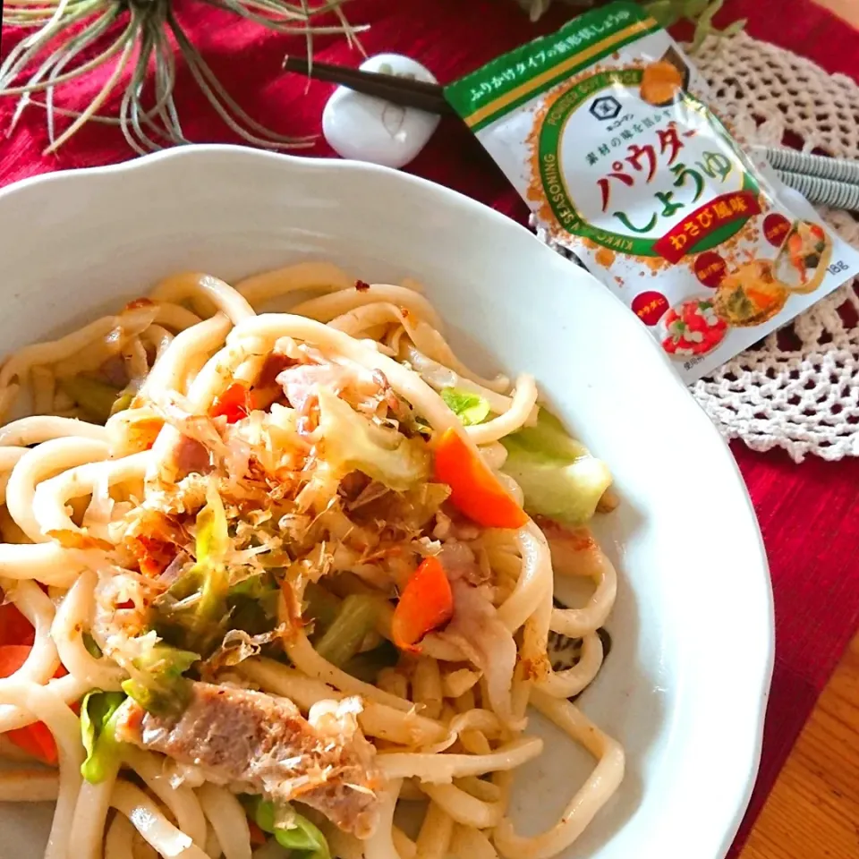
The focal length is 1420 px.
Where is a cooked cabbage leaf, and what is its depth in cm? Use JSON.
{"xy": [555, 472], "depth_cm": 41.3}
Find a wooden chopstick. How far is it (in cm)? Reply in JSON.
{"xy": [376, 85], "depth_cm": 46.7}
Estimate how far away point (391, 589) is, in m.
0.374
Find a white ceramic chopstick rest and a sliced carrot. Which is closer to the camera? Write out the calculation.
White ceramic chopstick rest: pixel (378, 118), depth ~ 46.7 cm
Sliced carrot: pixel (474, 485), depth ~ 38.1 cm
Compare the depths: 38.1 < 46.7
Closer to the camera: sliced carrot
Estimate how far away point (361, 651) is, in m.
0.381
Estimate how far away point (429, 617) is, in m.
0.372
